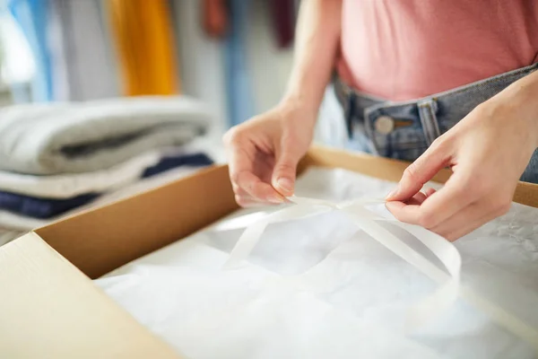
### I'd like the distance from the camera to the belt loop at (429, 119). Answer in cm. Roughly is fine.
The depth is 63 centimeters.

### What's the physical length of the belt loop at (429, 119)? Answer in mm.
About 50 millimeters, I think.

